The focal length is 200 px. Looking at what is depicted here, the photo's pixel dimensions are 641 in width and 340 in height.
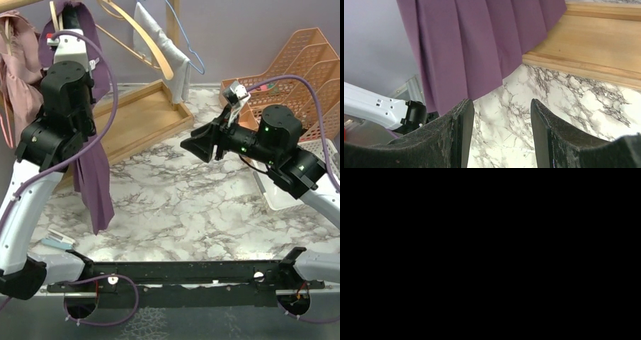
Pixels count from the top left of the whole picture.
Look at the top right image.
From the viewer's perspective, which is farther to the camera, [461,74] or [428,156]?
[461,74]

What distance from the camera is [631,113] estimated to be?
0.424 meters

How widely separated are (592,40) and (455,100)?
16.77 inches

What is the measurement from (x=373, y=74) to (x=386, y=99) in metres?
0.296

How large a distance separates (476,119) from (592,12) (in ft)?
1.602

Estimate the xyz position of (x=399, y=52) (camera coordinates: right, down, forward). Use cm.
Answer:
(-32.4, -11.0, 71.5)

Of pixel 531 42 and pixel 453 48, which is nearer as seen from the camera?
pixel 453 48

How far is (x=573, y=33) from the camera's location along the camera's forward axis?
595mm

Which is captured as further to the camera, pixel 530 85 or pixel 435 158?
pixel 530 85

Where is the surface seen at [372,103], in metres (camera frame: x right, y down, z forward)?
(-0.274, 0.045, 0.471)

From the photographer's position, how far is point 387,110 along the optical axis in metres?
0.483

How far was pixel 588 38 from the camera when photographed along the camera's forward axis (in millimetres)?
564

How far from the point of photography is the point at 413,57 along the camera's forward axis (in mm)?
753

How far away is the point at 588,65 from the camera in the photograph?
18.59 inches

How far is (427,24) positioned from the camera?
0.324m

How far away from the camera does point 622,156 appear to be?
0.033 m

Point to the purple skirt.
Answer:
(483, 27)

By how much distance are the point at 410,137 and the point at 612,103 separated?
0.491 meters
